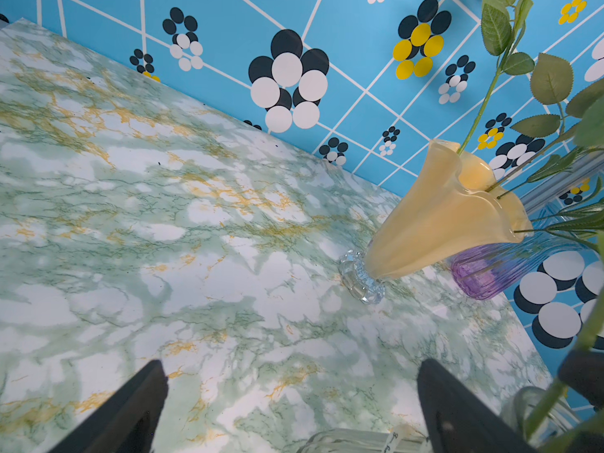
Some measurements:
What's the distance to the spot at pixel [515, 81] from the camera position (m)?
0.575m
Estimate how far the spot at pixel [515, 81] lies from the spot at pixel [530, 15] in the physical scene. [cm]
12.7cm
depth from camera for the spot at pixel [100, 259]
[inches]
10.6in
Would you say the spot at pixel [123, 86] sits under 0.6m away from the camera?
Yep
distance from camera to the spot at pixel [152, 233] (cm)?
31.4cm
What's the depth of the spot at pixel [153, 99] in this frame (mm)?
441mm
